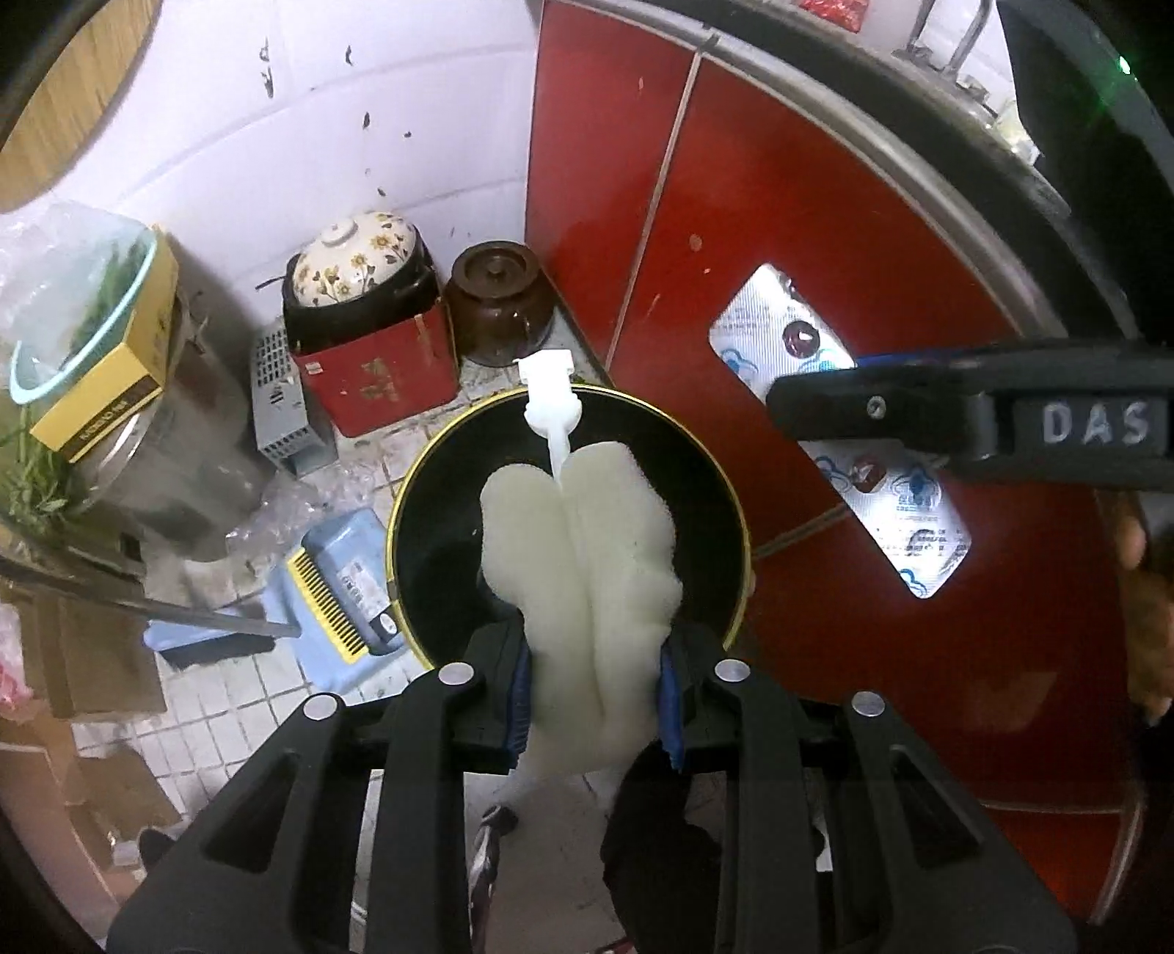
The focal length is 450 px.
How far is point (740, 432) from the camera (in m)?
0.501
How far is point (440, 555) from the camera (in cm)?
31.7
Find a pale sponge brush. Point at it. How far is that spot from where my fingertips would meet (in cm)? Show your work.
Where the fingertips would meet: pixel (588, 593), depth: about 13.1 cm
Pale sponge brush: pixel (580, 558), depth: about 10.0 cm
Forward = object depth - fingertip depth = 10.0 - 13.1 = -3.1 cm
Right of the fingertips: about -0.2 cm
Down from the fingertips: about -1.7 cm
Total distance = sqrt(forward^2 + right^2 + down^2) = sqrt((-3.1)^2 + (-0.2)^2 + (-1.7)^2) = 3.5 cm
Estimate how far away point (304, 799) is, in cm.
4.2
